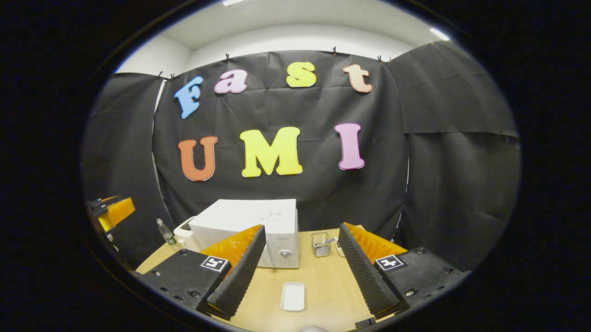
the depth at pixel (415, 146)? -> It's 715 millimetres away.
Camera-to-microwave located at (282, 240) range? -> About 425 millimetres from the camera.
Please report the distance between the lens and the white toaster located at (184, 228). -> Roughly 518 millimetres.
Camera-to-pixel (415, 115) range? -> 659 millimetres or so.
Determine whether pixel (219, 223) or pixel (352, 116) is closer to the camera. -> Closer: pixel (219, 223)
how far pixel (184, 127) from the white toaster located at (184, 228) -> ~759 millimetres
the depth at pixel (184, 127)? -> Its depth is about 782 millimetres.
